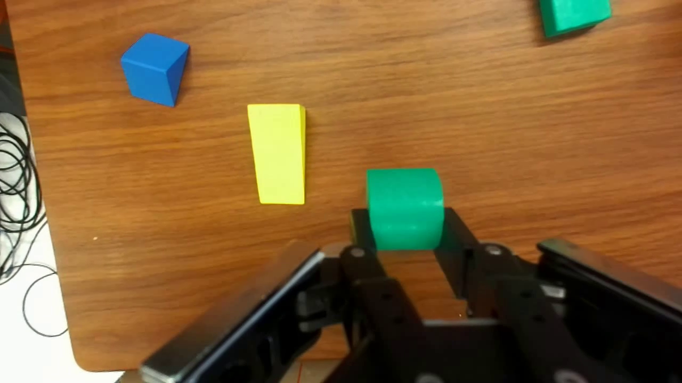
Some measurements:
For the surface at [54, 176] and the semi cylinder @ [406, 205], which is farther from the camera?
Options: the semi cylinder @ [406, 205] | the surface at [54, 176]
the surface at [54, 176]
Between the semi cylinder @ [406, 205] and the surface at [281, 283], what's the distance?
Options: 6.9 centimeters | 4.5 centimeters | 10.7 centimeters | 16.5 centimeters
6.9 centimeters
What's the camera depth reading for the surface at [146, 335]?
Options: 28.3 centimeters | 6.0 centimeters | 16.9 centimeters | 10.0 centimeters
28.3 centimeters
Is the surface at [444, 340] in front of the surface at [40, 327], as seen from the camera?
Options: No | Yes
Yes
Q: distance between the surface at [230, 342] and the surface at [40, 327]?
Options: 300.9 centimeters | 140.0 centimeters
140.0 centimeters
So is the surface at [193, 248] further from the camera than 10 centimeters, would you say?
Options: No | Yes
Yes
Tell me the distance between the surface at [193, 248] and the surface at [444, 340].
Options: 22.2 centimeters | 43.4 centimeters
22.2 centimeters
